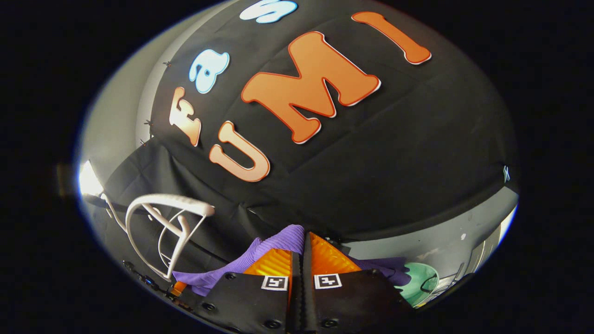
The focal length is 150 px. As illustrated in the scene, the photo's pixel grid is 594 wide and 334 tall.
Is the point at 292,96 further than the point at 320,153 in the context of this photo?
No

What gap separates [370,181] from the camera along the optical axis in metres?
0.60

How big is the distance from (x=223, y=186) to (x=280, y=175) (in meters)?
0.45

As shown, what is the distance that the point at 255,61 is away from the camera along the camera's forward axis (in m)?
0.37

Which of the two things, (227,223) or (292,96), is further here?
(227,223)

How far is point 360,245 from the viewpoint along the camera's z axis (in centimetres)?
116.0

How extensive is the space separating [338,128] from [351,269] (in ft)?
1.59

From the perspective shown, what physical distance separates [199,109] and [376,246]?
5.548 ft

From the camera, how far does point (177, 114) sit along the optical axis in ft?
1.87

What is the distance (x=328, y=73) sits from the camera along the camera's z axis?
14.25 inches

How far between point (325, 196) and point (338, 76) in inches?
23.74

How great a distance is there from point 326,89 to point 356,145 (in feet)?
0.81

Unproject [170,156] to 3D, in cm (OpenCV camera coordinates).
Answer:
(-98.0, -12.5, 82.4)

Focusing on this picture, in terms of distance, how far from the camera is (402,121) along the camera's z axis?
1.304 ft

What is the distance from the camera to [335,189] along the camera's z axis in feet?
2.24

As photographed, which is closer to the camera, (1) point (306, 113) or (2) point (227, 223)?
(1) point (306, 113)

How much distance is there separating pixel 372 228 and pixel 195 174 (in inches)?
52.87

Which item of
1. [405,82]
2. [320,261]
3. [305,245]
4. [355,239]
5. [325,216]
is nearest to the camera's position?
[320,261]

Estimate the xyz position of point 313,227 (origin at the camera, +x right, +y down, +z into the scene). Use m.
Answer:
(0.112, 0.484, 1.030)

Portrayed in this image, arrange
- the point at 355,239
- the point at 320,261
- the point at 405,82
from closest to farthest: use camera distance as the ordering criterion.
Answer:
the point at 320,261 < the point at 405,82 < the point at 355,239

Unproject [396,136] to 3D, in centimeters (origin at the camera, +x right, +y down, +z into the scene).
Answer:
(35.6, -13.9, 44.2)

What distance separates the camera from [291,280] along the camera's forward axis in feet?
0.21

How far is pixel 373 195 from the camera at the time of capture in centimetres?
65.3
